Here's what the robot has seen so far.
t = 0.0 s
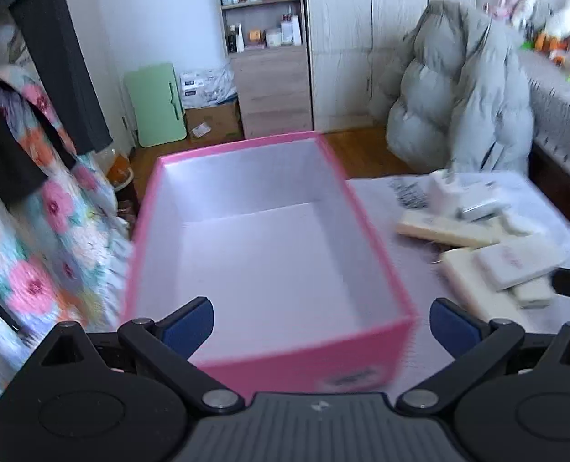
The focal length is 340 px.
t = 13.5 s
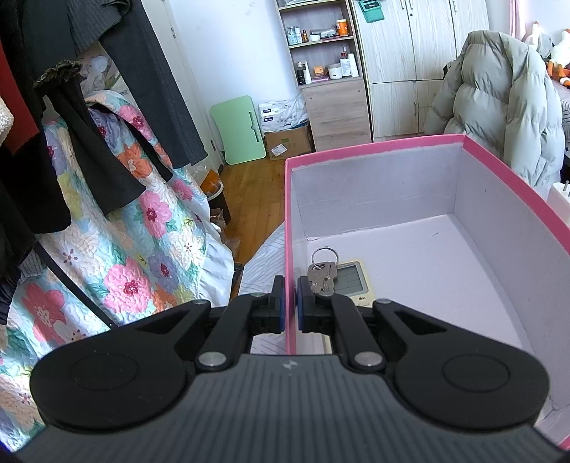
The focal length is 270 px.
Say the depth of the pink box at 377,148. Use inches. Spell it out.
ten inches

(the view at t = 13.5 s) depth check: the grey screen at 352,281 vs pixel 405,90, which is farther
pixel 405,90

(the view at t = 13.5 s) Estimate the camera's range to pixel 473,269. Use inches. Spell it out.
nine inches

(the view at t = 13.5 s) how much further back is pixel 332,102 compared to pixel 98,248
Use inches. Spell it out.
fifty inches

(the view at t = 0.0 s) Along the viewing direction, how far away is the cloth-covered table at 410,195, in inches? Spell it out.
nineteen inches

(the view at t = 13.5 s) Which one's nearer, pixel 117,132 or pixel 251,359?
pixel 251,359

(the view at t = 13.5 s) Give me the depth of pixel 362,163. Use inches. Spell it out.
ten inches

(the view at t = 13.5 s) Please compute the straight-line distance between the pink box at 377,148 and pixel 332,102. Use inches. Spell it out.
sixty-nine inches

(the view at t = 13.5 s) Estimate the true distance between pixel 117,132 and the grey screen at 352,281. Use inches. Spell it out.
thirty-four inches

